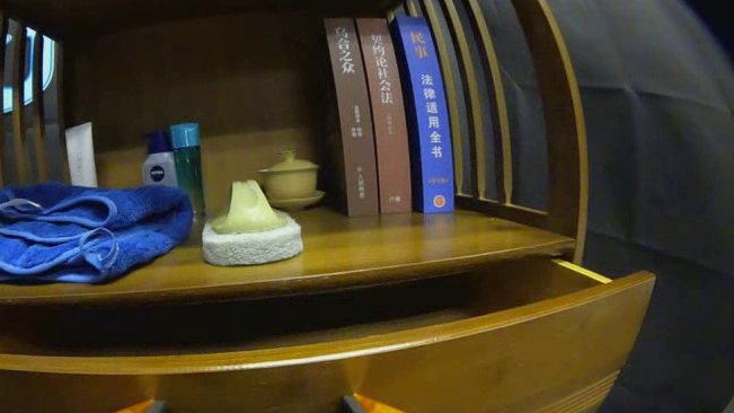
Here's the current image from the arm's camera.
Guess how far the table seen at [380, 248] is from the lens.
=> 10.8 inches
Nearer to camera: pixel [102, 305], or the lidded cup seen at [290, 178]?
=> Pixel [102, 305]
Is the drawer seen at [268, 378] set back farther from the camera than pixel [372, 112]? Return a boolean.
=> False
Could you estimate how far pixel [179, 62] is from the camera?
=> 18.8 inches
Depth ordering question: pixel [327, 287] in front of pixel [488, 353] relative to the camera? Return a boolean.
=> False
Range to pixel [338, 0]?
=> 19.5 inches
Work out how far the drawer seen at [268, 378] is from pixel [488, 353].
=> 4.0 inches
